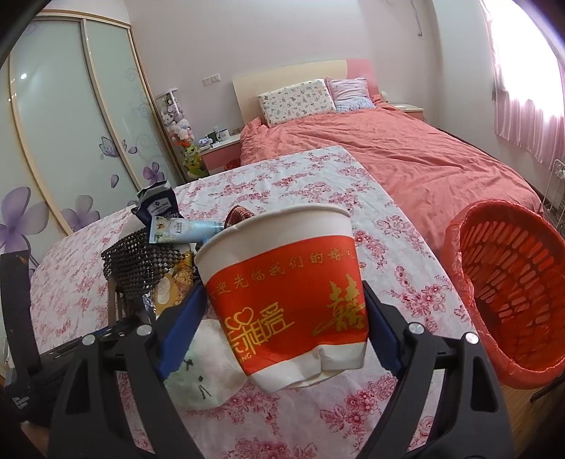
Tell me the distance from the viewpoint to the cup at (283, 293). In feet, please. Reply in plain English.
From where the picture was taken, the cup at (283, 293) is about 0.3 feet away.
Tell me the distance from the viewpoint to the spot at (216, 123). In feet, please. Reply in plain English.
From where the picture was taken, the spot at (216, 123) is about 6.7 feet away.
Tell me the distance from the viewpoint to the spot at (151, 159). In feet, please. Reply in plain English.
From where the picture was taken, the spot at (151, 159) is about 5.6 feet away.
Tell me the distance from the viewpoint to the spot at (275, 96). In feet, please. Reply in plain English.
From where the picture was taken, the spot at (275, 96) is about 5.8 feet away.
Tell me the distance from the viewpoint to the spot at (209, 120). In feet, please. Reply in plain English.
From where the picture was taken, the spot at (209, 120) is about 6.6 feet away.
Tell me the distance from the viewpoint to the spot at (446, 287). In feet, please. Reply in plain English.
From where the picture was taken, the spot at (446, 287) is about 0.5 feet away.
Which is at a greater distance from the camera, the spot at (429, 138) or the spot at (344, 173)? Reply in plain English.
Depth comparison of the spot at (429, 138) and the spot at (344, 173): the farther is the spot at (429, 138).
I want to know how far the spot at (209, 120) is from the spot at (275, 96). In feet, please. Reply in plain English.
The vector from the spot at (209, 120) to the spot at (275, 96) has a length of 2.5 feet.
